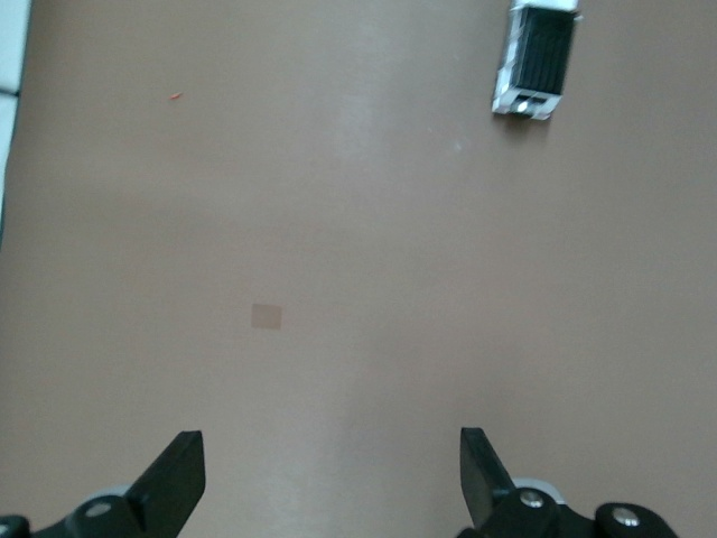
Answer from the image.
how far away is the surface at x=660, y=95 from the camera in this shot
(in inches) 15.5
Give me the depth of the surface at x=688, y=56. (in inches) 15.4
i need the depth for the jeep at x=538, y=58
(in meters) 0.364
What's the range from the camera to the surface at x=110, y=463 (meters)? 0.438
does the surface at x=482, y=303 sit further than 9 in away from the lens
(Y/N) Y.
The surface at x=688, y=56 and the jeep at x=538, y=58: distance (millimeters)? 149
